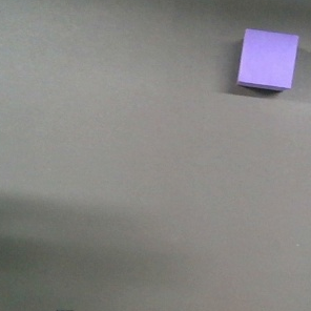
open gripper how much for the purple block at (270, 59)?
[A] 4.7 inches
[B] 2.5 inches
B
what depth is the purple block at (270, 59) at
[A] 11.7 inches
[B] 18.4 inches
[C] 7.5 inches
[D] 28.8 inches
B
